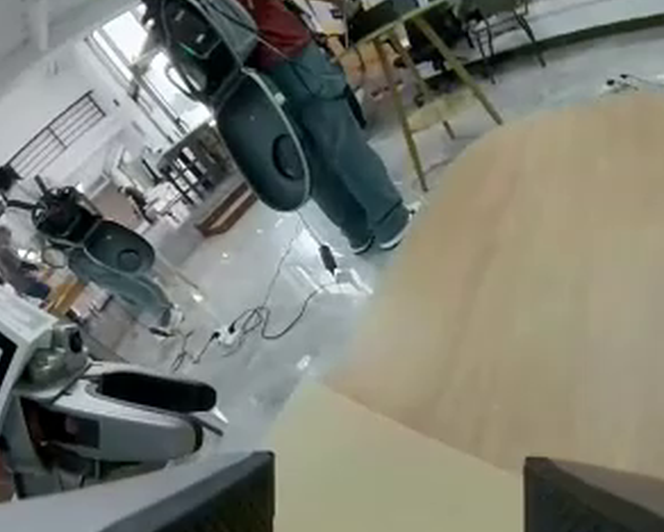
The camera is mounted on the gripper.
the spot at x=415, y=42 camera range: 255.0 centimetres
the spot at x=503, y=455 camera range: 22.3 centimetres
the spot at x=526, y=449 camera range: 21.5 centimetres
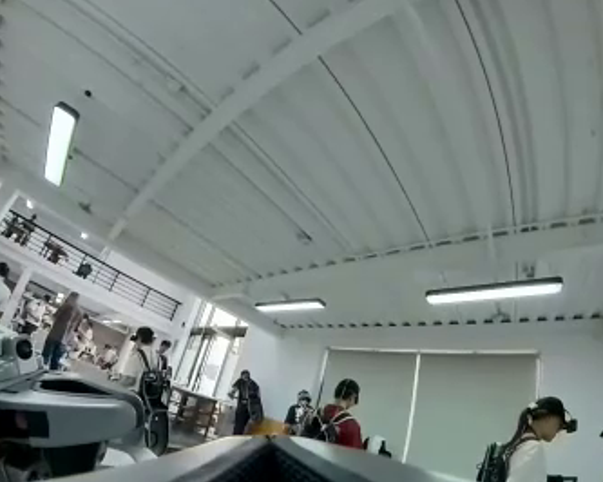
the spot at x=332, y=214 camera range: 242.0 centimetres
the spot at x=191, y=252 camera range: 356.6 centimetres
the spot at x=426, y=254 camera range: 241.4 centimetres
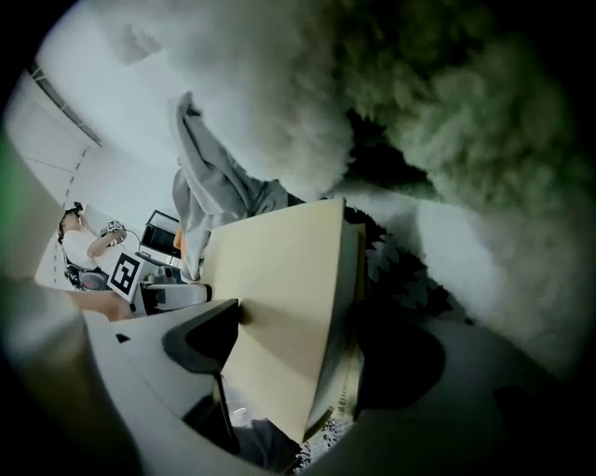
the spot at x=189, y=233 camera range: 31.9 centimetres
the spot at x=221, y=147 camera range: 22.0 centimetres
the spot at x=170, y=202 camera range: 198.7 centimetres
